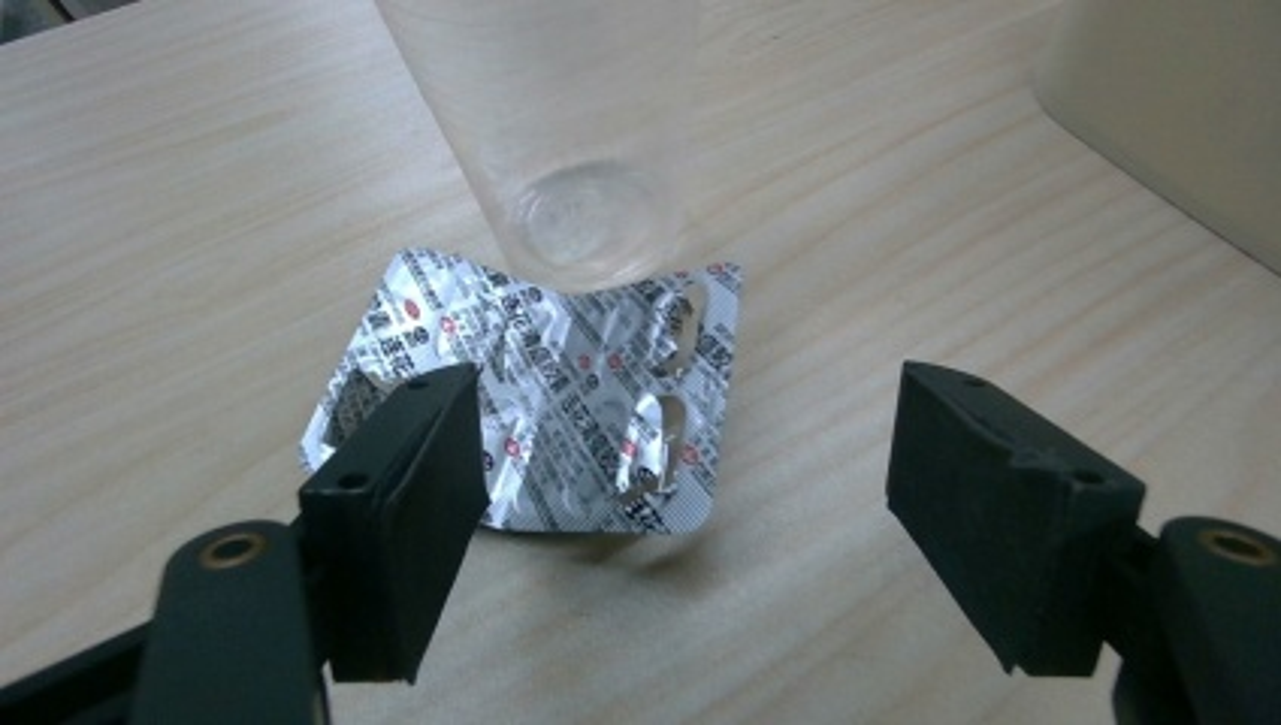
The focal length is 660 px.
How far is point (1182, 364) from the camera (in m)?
0.141
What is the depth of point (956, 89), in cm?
19.3
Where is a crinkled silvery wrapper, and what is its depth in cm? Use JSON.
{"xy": [602, 364], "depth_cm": 13.3}
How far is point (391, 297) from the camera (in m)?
0.142
